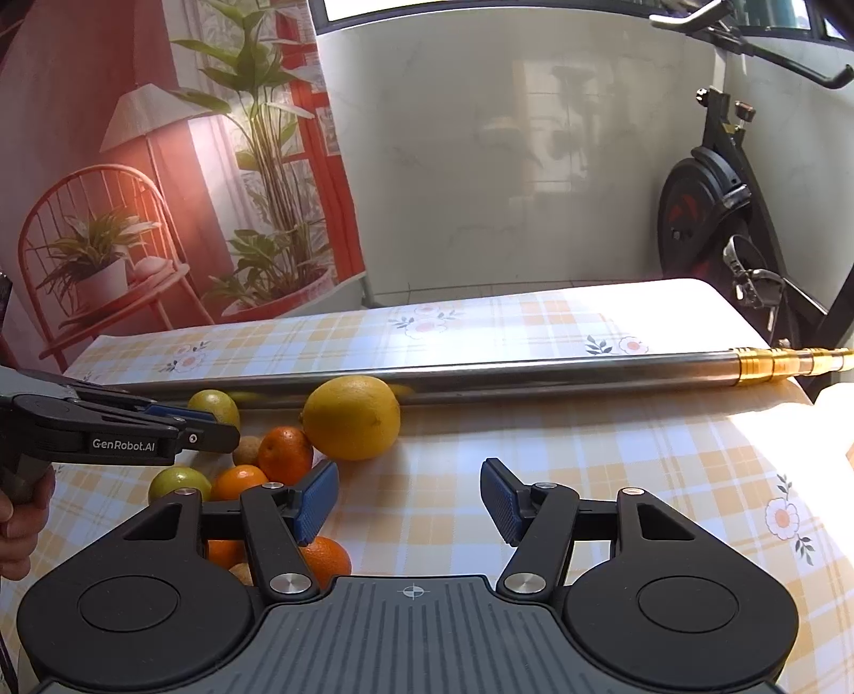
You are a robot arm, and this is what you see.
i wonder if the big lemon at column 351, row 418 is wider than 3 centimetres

Yes.

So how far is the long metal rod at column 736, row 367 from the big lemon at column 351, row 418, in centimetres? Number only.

28.3

